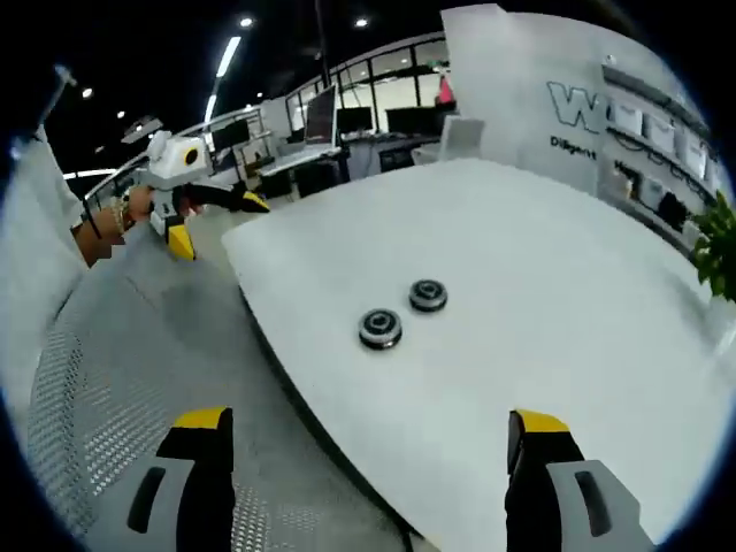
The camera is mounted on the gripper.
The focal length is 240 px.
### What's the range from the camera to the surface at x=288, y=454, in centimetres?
18.7

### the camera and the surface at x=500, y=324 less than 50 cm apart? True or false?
true

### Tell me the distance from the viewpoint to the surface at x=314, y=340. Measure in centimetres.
32.2

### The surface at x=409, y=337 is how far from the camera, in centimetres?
30.4

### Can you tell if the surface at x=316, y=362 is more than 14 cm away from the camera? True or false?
true

